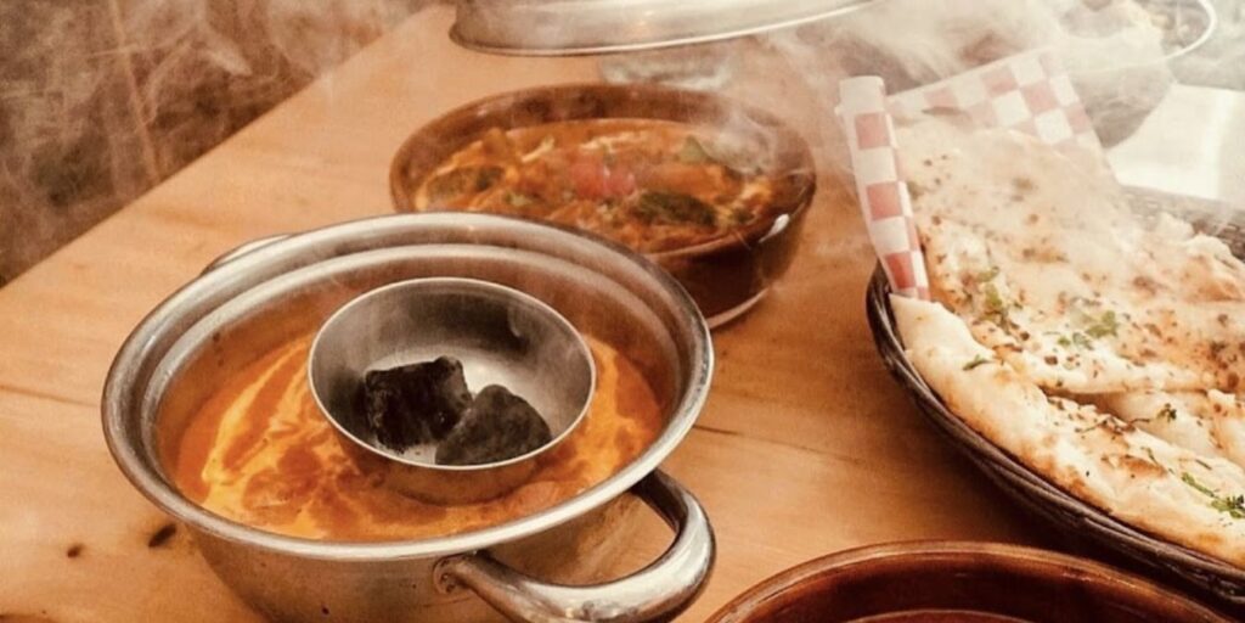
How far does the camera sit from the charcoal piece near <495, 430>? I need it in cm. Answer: Around 48.8 centimeters.
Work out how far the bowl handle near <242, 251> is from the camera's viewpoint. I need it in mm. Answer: Around 524 millimeters.
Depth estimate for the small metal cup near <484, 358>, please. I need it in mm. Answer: Around 541 millimeters.
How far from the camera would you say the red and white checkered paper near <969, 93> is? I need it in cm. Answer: Around 62.9 centimeters.
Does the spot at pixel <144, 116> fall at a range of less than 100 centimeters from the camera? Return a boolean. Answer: True
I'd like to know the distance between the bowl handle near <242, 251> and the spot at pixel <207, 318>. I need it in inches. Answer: Around 1.0 inches.
